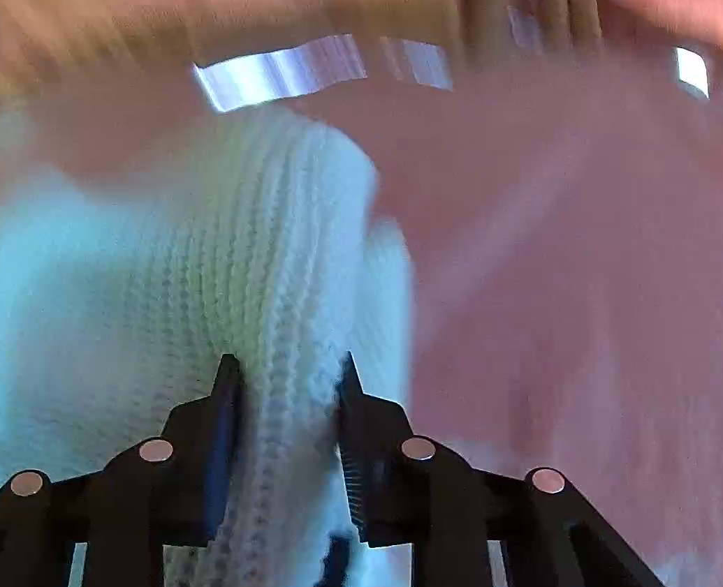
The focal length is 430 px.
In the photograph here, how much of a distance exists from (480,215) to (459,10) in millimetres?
193

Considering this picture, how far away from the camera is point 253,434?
0.10 meters

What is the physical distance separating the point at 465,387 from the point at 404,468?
0.11m

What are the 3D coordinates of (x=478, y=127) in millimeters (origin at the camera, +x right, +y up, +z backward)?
(84, 112, -277)

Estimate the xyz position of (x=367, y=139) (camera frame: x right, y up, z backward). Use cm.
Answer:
(0.6, 10.3, -27.8)

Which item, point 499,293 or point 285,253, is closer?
point 285,253

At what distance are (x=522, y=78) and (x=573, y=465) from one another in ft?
0.96

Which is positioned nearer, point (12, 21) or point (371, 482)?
point (371, 482)

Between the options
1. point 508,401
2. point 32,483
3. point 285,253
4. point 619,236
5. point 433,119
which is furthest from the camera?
point 433,119

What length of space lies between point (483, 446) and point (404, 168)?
168mm

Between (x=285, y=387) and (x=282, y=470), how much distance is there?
0.02 meters

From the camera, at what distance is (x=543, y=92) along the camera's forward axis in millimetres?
297

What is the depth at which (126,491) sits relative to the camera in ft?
0.20

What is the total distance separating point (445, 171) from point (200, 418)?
0.21 meters

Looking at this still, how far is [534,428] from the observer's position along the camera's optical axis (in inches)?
6.64

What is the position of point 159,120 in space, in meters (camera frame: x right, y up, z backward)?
(-0.171, 0.149, -0.321)

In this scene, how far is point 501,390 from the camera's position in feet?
0.59

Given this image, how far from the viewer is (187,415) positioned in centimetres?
8.6

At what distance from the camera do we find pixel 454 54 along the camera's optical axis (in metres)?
0.32

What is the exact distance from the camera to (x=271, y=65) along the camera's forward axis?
0.34 metres

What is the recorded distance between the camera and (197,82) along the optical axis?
35.3 centimetres

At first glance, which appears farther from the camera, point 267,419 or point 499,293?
point 499,293

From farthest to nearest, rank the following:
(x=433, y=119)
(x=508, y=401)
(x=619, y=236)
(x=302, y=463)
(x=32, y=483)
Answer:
(x=433, y=119) > (x=619, y=236) > (x=508, y=401) > (x=302, y=463) > (x=32, y=483)
